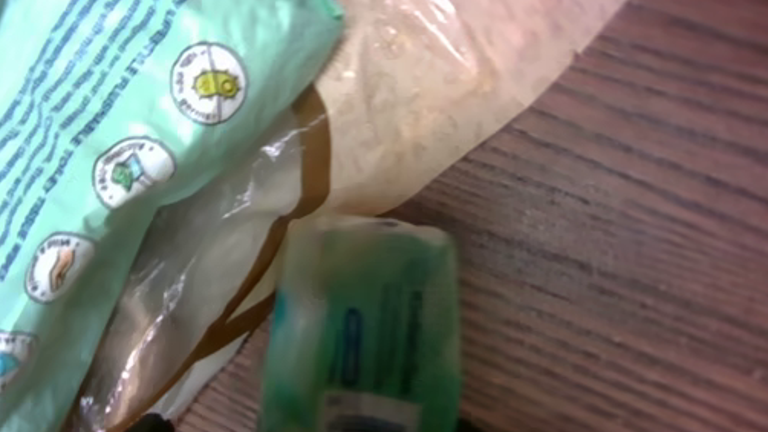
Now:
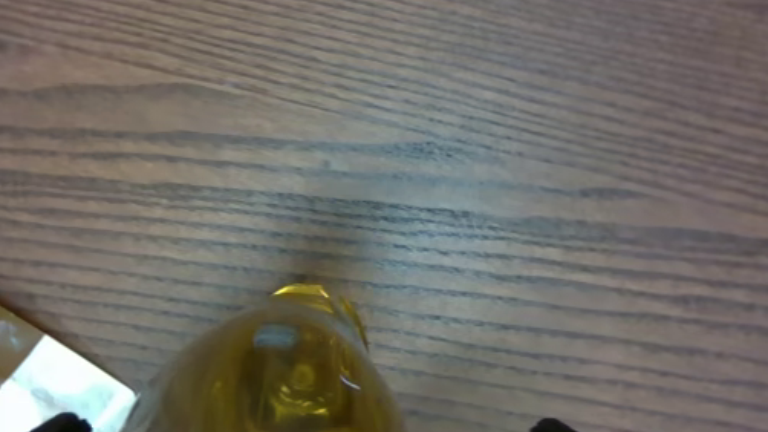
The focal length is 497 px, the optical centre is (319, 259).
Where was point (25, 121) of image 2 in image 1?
out of view
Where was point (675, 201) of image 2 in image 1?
out of view
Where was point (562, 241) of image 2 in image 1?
out of view
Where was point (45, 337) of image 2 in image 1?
out of view
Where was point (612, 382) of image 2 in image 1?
out of view
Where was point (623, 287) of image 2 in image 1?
out of view
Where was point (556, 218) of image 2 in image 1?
out of view
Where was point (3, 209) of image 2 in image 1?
out of view
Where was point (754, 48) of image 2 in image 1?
out of view
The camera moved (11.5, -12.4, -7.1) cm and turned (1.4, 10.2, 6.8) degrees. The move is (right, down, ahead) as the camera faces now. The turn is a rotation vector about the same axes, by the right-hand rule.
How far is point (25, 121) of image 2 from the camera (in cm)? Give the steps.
In image 1: out of view, so can't triangulate
Estimated depth ≈ 19.9 cm
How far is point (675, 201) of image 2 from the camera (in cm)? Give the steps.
In image 1: out of view, so can't triangulate
Estimated depth ≈ 19.0 cm
